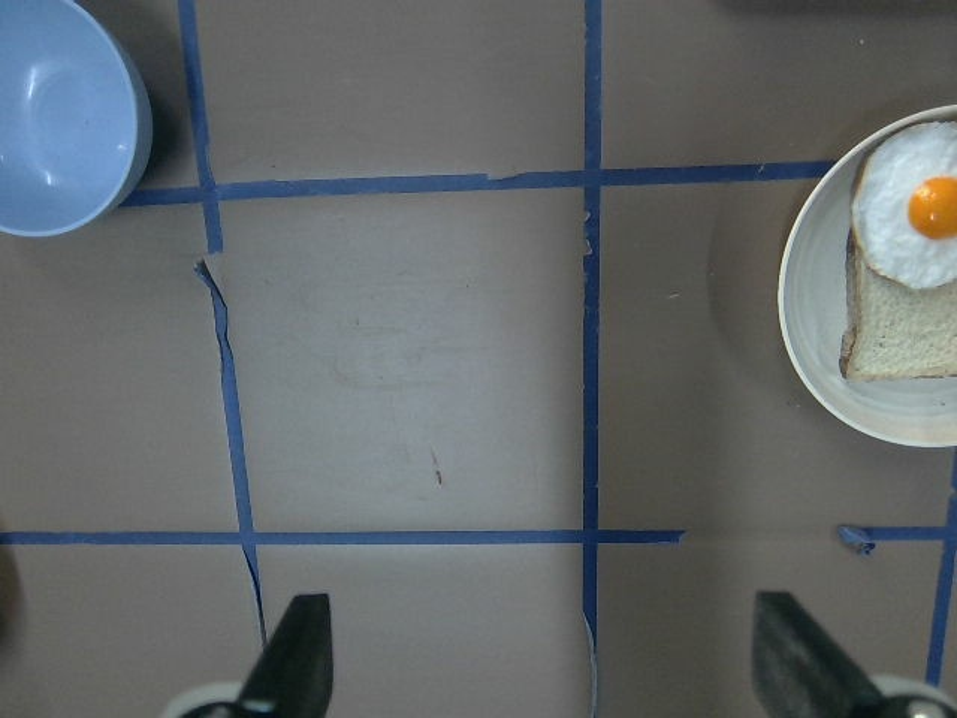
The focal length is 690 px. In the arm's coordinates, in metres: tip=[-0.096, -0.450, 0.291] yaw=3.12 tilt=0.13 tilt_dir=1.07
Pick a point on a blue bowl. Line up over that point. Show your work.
Blue bowl: pixel (62, 112)
Where the gripper would land: (528, 349)
Error right in the image ≈ -0.294 m
Error up in the image ≈ 0.153 m
Image right, in the arm's axes = (cos(yaw), sin(yaw)) = (cos(3.12), sin(3.12)) = (-1.000, 0.022)
Image up, in the arm's axes = (-sin(yaw), cos(yaw)) = (-0.022, -1.000)
Move = error right · image right + error up · image up = -0.294 · (-1.000, 0.022) + 0.153 · (-0.022, -1.000) = (0.291, -0.159) m
New position = tip + move = (-0.096, -0.450) + (0.291, -0.159) = (0.195, -0.609) m
Distance to move = √(0.291² + (-0.159)²) = 0.332 m
Lined up to begin with (within 0.02 m)? 0.332 ≥ 0.02, so no
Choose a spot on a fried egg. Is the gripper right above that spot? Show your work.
Fried egg: pixel (912, 217)
Where the gripper would land: (528, 349)
Error right in the image ≈ 0.217 m
Error up in the image ≈ 0.084 m
Image right, in the arm's axes = (cos(yaw), sin(yaw)) = (cos(3.12), sin(3.12)) = (-1.000, 0.022)
Image up, in the arm's axes = (-sin(yaw), cos(yaw)) = (-0.022, -1.000)
Move = error right · image right + error up · image up = 0.217 · (-1.000, 0.022) + 0.084 · (-0.022, -1.000) = (-0.219, -0.079) m
New position = tip + move = (-0.096, -0.450) + (-0.219, -0.079) = (-0.315, -0.529) m
Distance to move = √((-0.219)² + (-0.079)²) = 0.233 m
Lined up (within 0.02 m)? 0.233 ≥ 0.02, so no
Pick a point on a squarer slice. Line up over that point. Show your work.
Squarer slice: pixel (903, 328)
Where the gripper would land: (528, 349)
Error right in the image ≈ 0.227 m
Error up in the image ≈ 0.018 m
Image right, in the arm's axes = (cos(yaw), sin(yaw)) = (cos(3.12), sin(3.12)) = (-1.000, 0.022)
Image up, in the arm's axes = (-sin(yaw), cos(yaw)) = (-0.022, -1.000)
Move = error right · image right + error up · image up = 0.227 · (-1.000, 0.022) + 0.018 · (-0.022, -1.000) = (-0.227, -0.013) m
New position = tip + move = (-0.096, -0.450) + (-0.227, -0.013) = (-0.323, -0.463) m
Distance to move = √((-0.227)² + (-0.013)²) = 0.227 m
Lined up to begin with (within 0.02 m)? 0.227 ≥ 0.02, so no
